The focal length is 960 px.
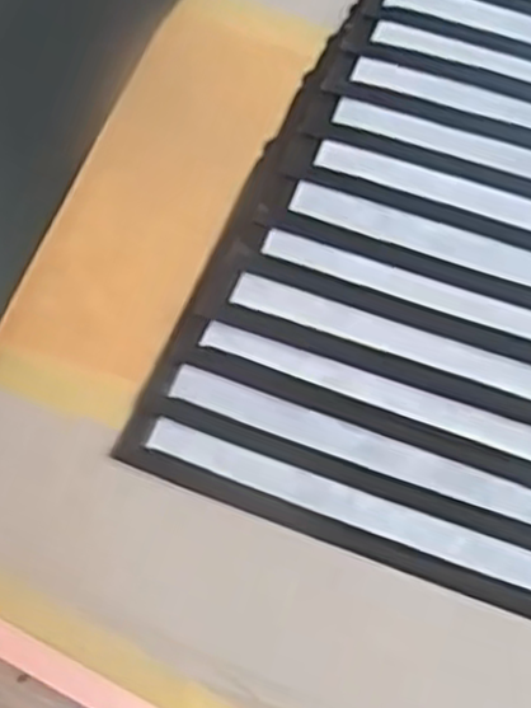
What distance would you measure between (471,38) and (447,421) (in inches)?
6.60

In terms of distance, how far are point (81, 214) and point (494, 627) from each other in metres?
0.205

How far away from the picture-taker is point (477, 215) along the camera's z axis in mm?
353

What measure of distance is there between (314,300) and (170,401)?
0.203ft

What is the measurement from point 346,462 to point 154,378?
0.070 metres

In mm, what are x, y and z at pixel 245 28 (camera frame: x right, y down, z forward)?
(-8, -131, 401)

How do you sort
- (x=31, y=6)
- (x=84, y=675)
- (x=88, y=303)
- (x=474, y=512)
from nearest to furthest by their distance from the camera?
(x=84, y=675)
(x=474, y=512)
(x=88, y=303)
(x=31, y=6)

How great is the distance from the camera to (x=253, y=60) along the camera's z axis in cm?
39.2

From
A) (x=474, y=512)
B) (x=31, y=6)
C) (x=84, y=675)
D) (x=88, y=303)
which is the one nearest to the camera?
(x=84, y=675)

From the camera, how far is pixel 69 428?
0.313 meters

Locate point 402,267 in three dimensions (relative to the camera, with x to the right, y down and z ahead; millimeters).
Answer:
(48, -30, 345)

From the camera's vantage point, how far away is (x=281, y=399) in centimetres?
32.2

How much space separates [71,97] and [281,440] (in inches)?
97.21

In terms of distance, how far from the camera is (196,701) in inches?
10.81

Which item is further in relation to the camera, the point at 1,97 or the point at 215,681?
the point at 1,97

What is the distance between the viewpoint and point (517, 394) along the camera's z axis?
1.065ft

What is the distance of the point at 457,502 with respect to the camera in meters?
0.308

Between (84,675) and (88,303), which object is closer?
(84,675)

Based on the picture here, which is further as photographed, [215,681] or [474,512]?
[474,512]

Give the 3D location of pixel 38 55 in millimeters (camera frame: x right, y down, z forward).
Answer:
(-597, -781, 2590)

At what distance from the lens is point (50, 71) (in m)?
2.597

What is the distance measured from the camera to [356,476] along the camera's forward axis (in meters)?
0.310

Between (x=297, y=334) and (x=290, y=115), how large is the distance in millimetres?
97
